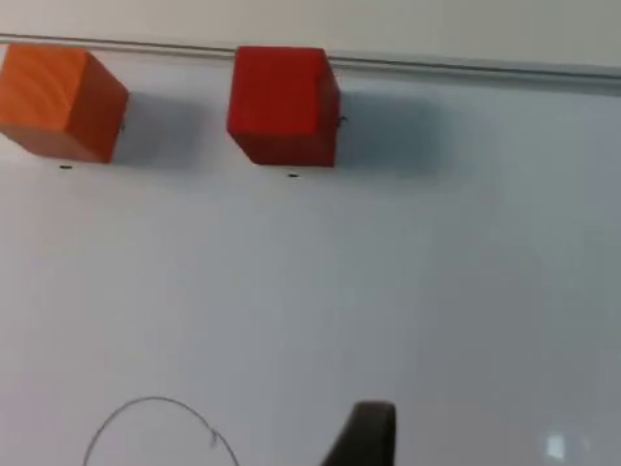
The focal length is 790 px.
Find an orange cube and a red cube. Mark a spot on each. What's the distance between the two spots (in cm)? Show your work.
Orange cube: at (61, 102), depth ≈ 43.6 cm
Red cube: at (284, 89), depth ≈ 42.4 cm
Difference across the image ≈ 12.3 cm
Depth difference = 43.6 − 42.4 = 1.2 cm
Straight-line distance = √(difference across the image² + depth difference²) = √(12.3² + 1.2²) = 12.4 cm
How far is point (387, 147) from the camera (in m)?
0.47
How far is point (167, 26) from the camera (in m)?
0.51
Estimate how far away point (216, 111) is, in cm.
48.6
